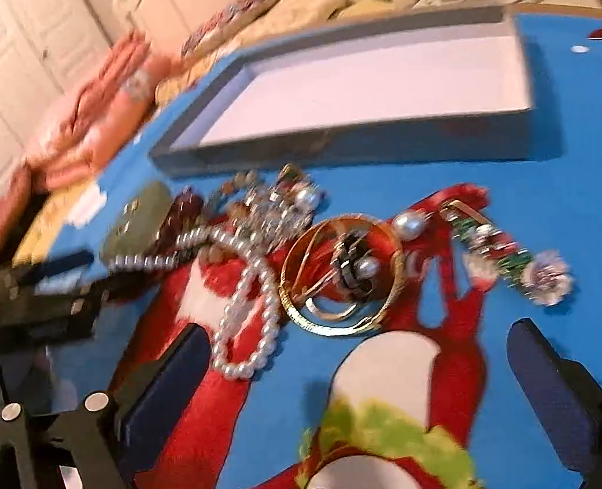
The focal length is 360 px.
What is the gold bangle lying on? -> A blue and red patterned cloth
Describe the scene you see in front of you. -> A pile of jewellery, including a string of pearl-like beads, a gold bangle and sparkly pieces, is spread on a blue cloth with a bold red pattern. Behind it sits a shallow grey box with a pale inside, and pinkish-orange fabric is bunched up in the background on the left. Dark gripper parts show at the lower edges of the view.
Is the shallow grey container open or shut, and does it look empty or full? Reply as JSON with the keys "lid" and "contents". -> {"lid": "open", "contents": "empty"}
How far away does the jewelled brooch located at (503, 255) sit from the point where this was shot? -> 4.9 in
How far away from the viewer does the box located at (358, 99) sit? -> 9.9 in
